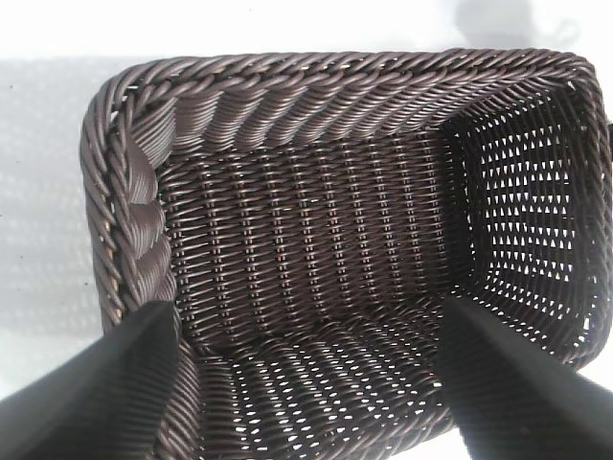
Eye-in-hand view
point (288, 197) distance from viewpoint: 0.32 m
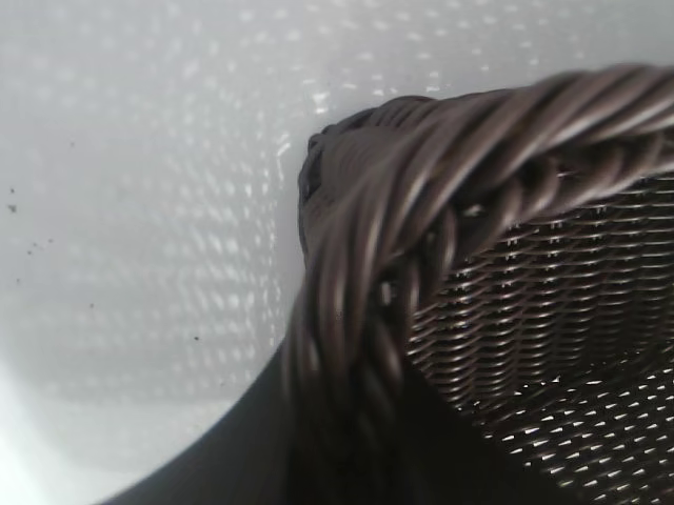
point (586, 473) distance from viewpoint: 0.22 m
